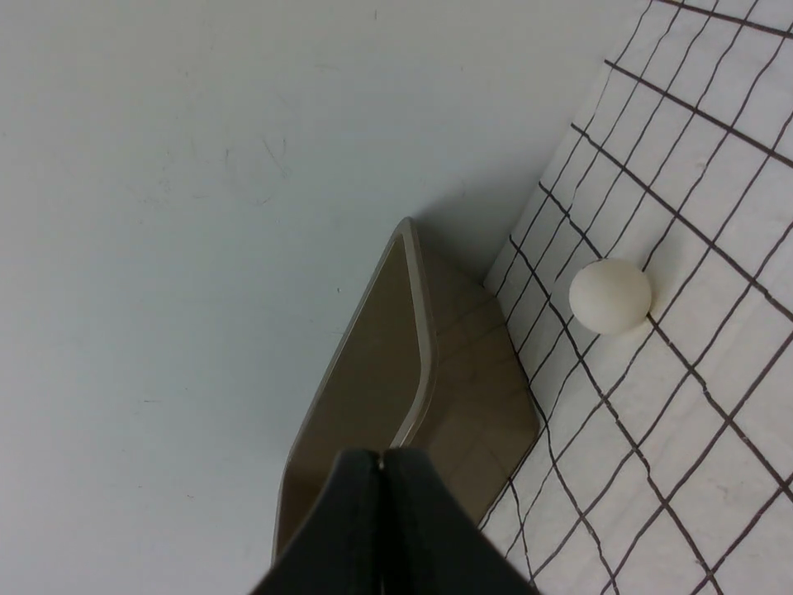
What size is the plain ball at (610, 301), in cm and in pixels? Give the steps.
Real size: about 4.0 cm
Edges: (610, 259), (610, 333)
Size in pixels = 333 - 259 = 74 px
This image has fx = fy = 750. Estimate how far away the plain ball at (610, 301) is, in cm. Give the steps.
Distance = focal length * real size / size in pixels = 750 * 4.0 / 74 = 40.5 cm
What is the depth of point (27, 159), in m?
0.57
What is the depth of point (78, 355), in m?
0.66
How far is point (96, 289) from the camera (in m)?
0.63
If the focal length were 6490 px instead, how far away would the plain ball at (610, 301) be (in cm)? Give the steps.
Distance = focal length * real size / size in pixels = 6490 * 4.0 / 74 = 350.8 cm
